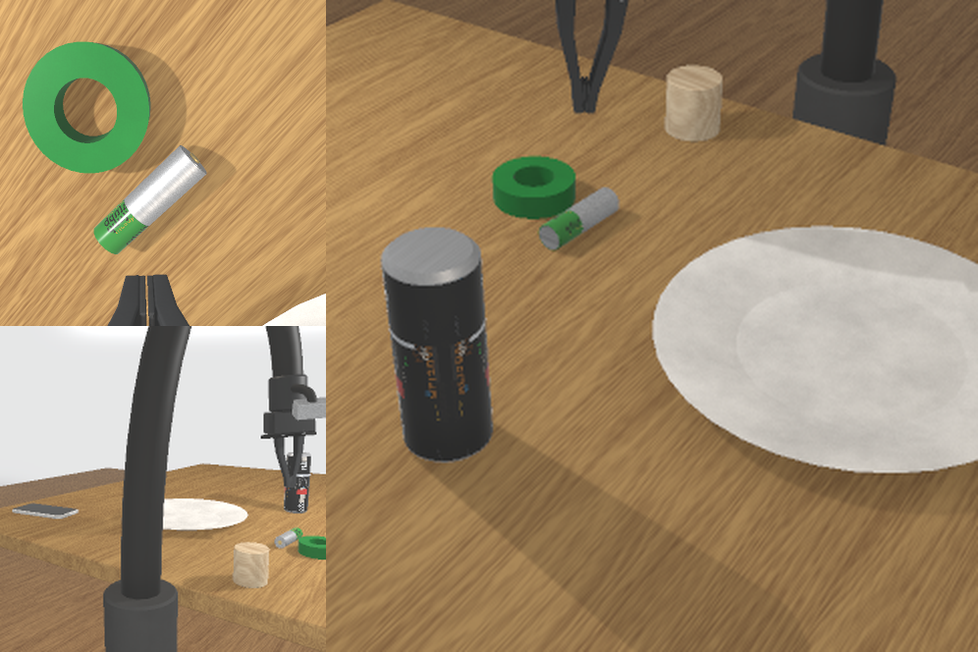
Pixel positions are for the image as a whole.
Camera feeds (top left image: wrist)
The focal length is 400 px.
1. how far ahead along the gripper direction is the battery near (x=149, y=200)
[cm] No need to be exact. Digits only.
8
